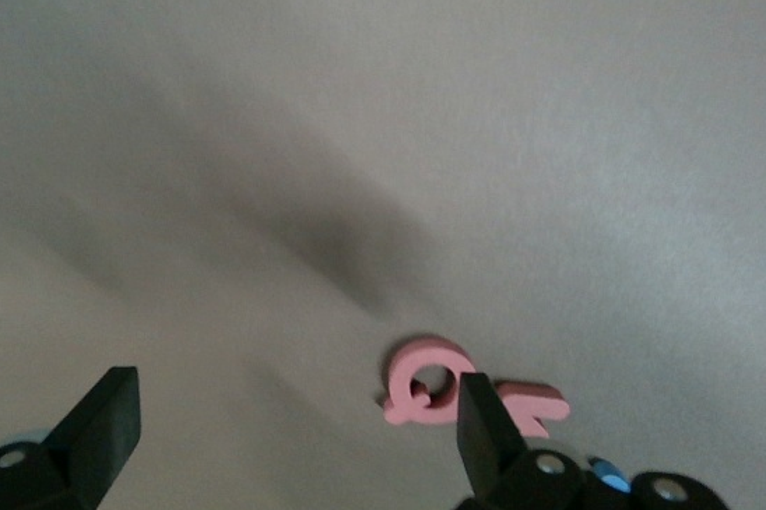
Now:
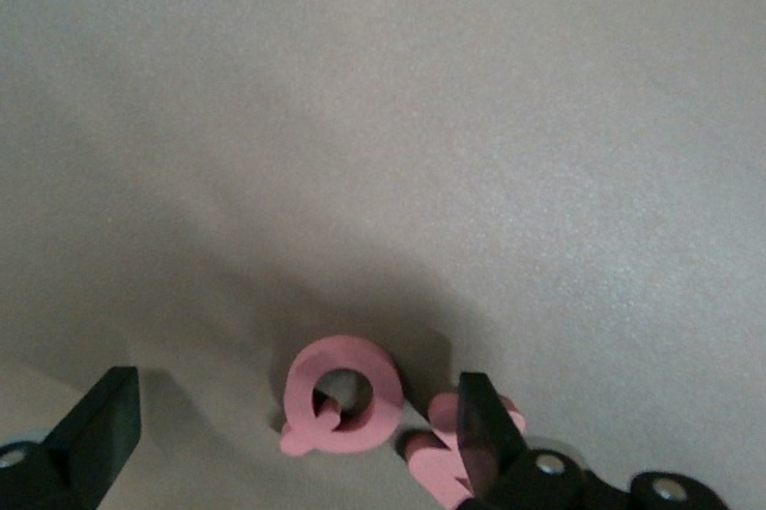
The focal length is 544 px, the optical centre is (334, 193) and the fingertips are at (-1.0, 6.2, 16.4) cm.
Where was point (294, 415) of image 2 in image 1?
[395, 395]
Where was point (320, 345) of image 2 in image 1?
[416, 347]
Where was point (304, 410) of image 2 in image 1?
[402, 392]
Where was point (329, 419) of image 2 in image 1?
[421, 400]
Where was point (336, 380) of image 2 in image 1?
[428, 372]
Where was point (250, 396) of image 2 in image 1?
[361, 380]
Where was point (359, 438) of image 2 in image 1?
[445, 413]
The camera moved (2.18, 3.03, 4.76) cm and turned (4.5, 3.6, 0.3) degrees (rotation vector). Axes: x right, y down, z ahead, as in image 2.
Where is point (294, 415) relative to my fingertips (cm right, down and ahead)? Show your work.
Same point in image 1: (395, 395)
Lens distortion: small
With the camera's turn undone = (395, 395) rotated by (-4.5, -3.6, -0.3) degrees = (363, 444)
Parallax in x = 363 - 294 = 69 px
Pixels from centre = 363 - 334 = 29 px
Depth = (focal length · move right - pixels from centre · move ahead) / parallax = (544 · 2.18 - 29 · 4.76) / 69 = (1185.92 - 138.04) / 69 = 1047.88 / 69 = 15.2 cm
Right of the camera = (x - centre x) · depth / focal length = (294 - 334) · 15.2 / 544 = -1.1 cm
Down from the camera = (y - centre y) · depth / focal length = (415 - 193) · 15.2 / 544 = 6.2 cm
Offset = (right, down, depth) - fingertips = (-1.1, 6.2, 15.2) - (-1.0, 6.2, 16.4) = (-0.1, 0.0, -1.2) cm
Between the fingers? yes
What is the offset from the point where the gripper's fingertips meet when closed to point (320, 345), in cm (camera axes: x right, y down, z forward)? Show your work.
Same point in image 1: (416, 347)
Lens distortion: small
With the camera's turn undone = (416, 347) rotated by (-4.5, -3.6, -0.3) degrees = (384, 393)
Parallax in x = 384 - 320 = 64 px
Pixels from centre = 384 - 334 = 50 px
Depth = (focal length · move right - pixels from centre · move ahead) / parallax = (544 · 2.18 - 50 · 4.76) / 64 = (1185.92 - 238) / 64 = 947.92 / 64 = 14.8 cm
Right of the camera = (x - centre x) · depth / focal length = (320 - 334) · 14.8 / 544 = -0.4 cm
Down from the camera = (y - centre y) · depth / focal length = (345 - 193) · 14.8 / 544 = 4.1 cm
Offset = (right, down, depth) - fingertips = (-0.4, 4.1, 14.8) - (-1.0, 6.2, 16.4) = (0.6, -2.1, -1.6) cm
Between the fingers? no
